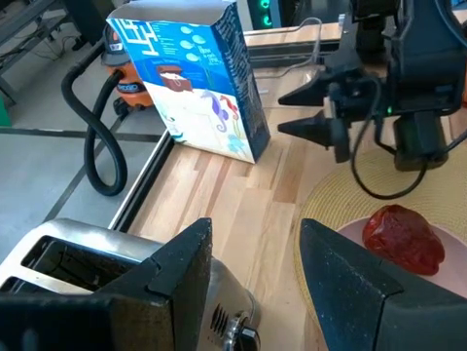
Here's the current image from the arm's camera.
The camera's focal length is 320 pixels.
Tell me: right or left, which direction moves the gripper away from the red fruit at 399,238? left
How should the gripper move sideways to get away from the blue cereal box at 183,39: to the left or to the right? right
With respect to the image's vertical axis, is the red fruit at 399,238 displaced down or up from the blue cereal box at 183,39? down
